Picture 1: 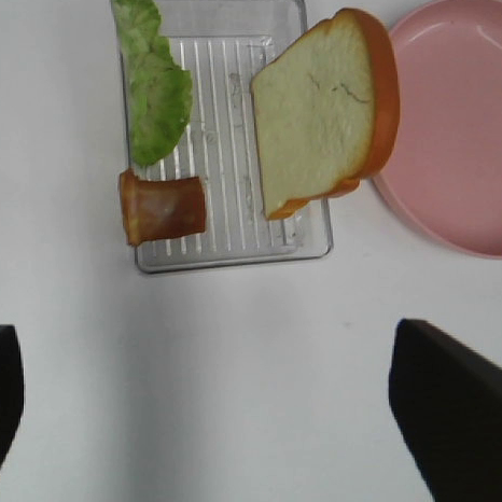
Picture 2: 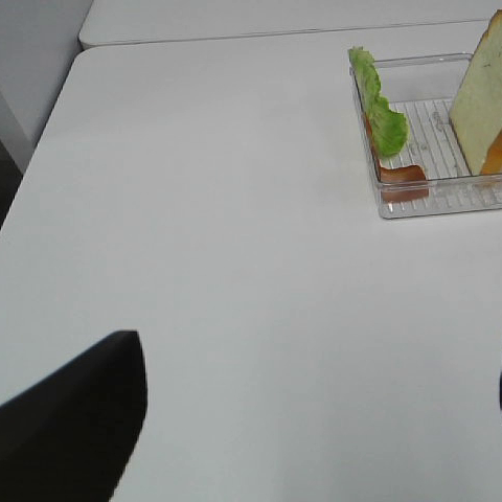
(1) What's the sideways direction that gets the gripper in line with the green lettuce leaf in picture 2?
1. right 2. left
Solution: 1.
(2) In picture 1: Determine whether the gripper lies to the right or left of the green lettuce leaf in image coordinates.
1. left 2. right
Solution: 2.
